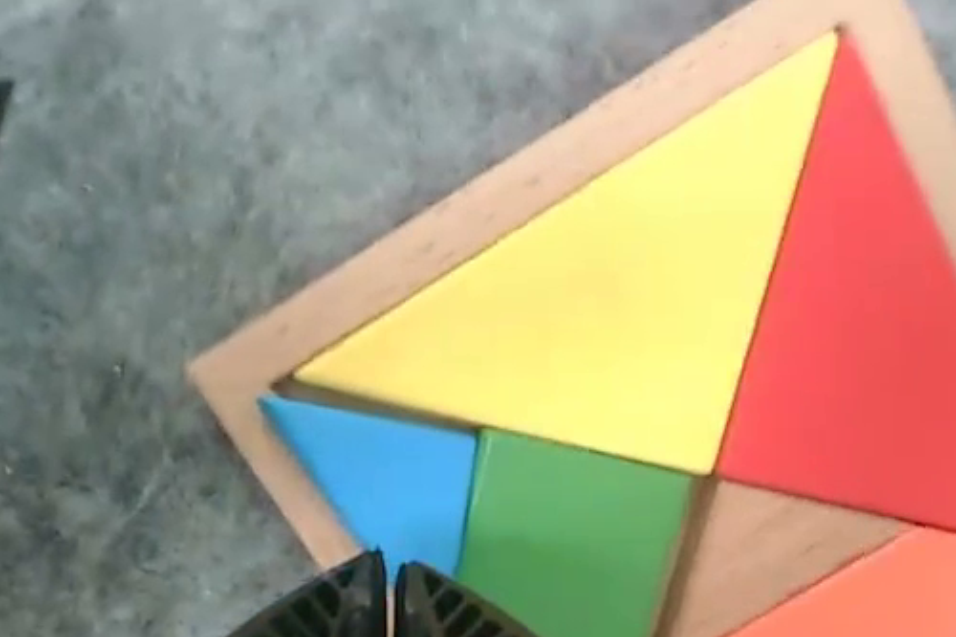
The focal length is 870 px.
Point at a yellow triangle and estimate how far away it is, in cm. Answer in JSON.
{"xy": [595, 329], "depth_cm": 13.6}
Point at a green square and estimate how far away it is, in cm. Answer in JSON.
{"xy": [574, 530], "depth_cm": 14.2}
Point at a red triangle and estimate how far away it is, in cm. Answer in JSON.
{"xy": [876, 404], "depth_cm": 13.9}
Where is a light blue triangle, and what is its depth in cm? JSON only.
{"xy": [394, 477], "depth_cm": 13.7}
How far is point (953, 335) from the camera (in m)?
0.138
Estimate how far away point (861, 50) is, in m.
0.129
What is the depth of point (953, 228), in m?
0.135
